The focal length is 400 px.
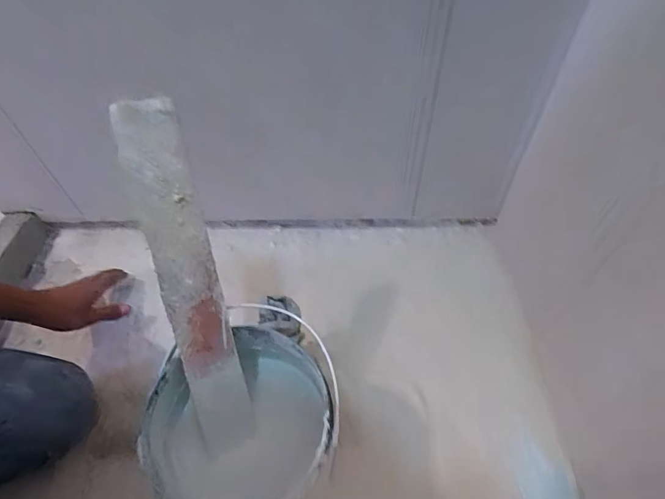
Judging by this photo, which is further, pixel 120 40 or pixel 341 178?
pixel 341 178

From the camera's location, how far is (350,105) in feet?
1.53

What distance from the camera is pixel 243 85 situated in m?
0.47

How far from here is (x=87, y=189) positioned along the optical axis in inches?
26.51

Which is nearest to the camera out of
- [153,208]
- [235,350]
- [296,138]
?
[153,208]

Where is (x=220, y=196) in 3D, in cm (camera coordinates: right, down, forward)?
(-19.9, -9.4, 70.9)

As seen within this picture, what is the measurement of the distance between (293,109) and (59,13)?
0.905ft

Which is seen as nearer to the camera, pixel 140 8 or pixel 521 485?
pixel 140 8

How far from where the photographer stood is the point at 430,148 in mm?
580

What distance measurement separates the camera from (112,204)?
0.70m

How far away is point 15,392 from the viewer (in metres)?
0.44

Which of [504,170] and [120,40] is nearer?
[120,40]

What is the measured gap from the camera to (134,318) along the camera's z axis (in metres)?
0.64

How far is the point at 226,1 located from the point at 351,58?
4.42 inches

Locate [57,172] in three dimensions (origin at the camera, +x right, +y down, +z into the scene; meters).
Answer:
(-0.448, -0.125, 0.649)

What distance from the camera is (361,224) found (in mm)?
752

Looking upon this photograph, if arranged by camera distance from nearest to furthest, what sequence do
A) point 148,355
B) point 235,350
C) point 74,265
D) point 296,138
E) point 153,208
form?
point 153,208
point 235,350
point 296,138
point 148,355
point 74,265

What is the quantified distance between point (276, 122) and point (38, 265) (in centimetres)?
53.2

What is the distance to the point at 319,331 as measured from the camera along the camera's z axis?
62.7 centimetres

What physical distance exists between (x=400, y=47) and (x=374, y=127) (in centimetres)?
18.8

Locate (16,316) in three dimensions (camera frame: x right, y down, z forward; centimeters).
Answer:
(-39.1, 8.2, 49.4)

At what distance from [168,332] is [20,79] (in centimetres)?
40.1
